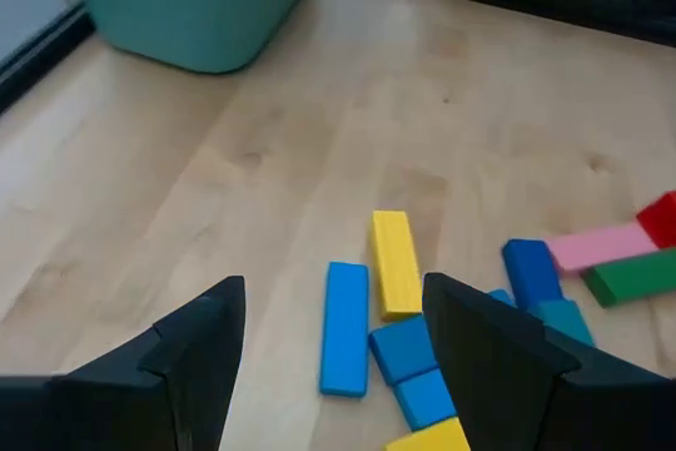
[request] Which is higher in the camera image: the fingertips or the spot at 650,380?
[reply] The fingertips.
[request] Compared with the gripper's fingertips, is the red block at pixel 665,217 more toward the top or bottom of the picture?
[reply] Top.
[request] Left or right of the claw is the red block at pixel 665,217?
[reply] Right.
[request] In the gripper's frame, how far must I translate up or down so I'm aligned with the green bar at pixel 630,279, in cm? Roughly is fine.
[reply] 6 centimetres down.
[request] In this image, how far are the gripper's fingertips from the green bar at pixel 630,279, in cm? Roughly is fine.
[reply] About 25 centimetres.
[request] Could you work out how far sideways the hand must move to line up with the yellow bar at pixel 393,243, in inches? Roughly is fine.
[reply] 2 inches to the right.
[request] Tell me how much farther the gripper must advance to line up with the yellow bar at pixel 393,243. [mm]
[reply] About 145 millimetres.
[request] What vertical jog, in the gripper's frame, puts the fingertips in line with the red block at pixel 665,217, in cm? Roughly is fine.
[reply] 3 centimetres down.
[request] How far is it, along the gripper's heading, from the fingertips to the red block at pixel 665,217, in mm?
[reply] About 168 millimetres.
